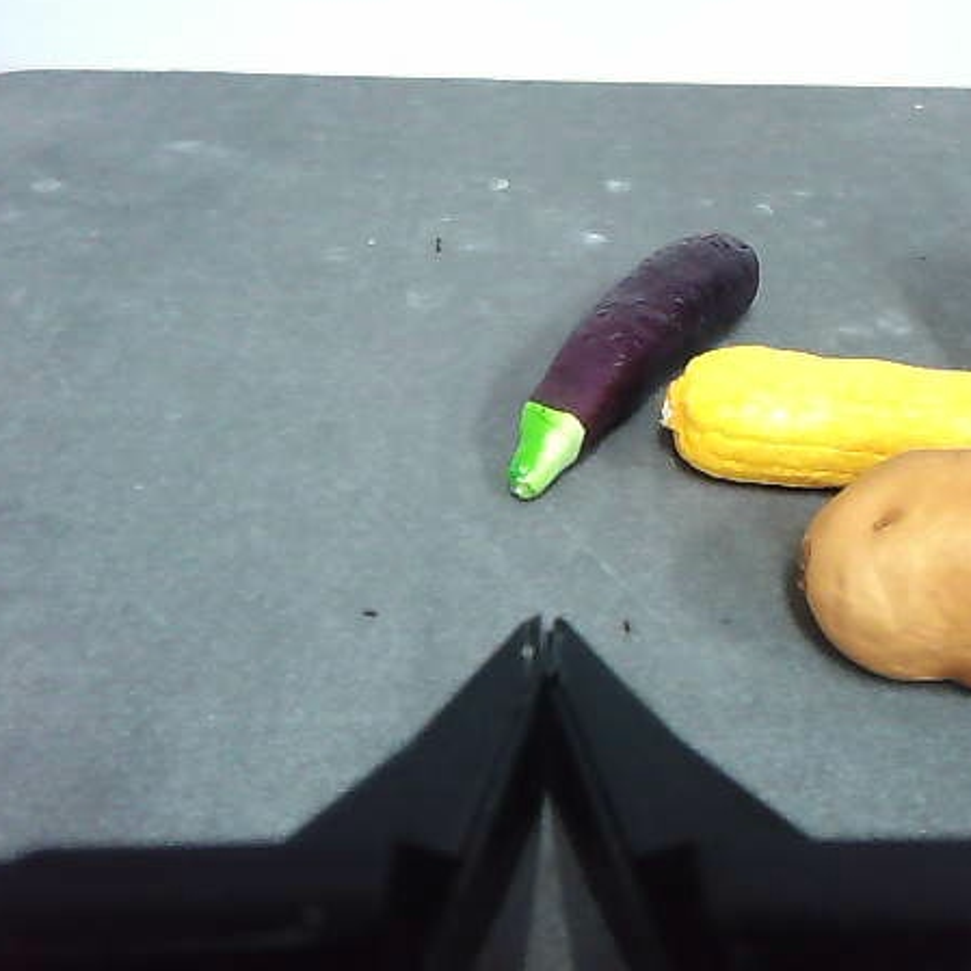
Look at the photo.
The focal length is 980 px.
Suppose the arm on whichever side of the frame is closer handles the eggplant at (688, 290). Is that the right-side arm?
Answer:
yes
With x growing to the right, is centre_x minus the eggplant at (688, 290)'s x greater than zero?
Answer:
no
